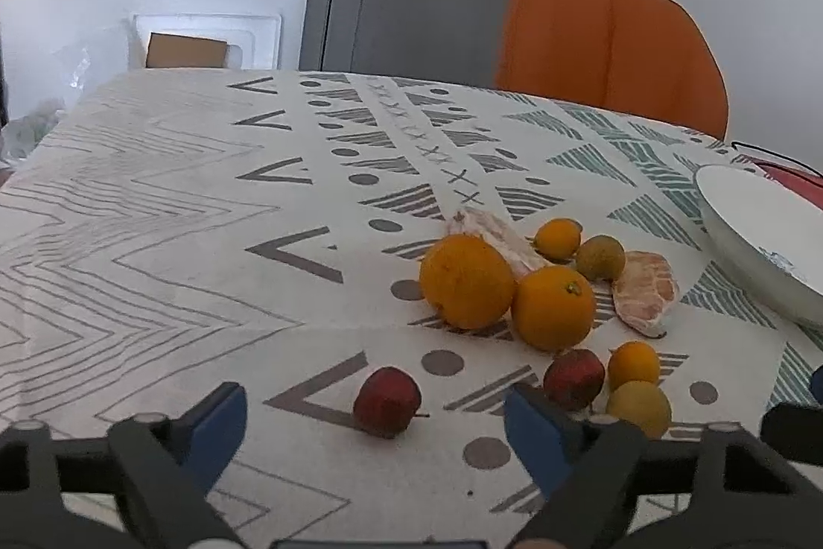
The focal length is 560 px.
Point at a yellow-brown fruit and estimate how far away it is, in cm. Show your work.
Location: (468, 282)
Opposite edges: (434, 244), (500, 318)
Apparent span = sqrt((500 - 434)^2 + (318 - 244)^2) = 99 px
Actual span: about 4.2 cm
Depth = focal length * actual span / apparent span = 560 * 4.2 / 99 = 23.8 cm
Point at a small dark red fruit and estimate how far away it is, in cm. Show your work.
Location: (389, 396)
Opposite edges: (369, 432), (404, 372)
Apparent span = sqrt((404 - 369)^2 + (432 - 372)^2) = 69 px
Actual span: about 2.4 cm
Depth = focal length * actual span / apparent span = 560 * 2.4 / 69 = 19.5 cm
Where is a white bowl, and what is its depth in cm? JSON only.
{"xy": [778, 245], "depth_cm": 37.4}
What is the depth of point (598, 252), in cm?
28.6
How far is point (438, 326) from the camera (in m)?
0.243
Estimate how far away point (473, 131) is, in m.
0.435
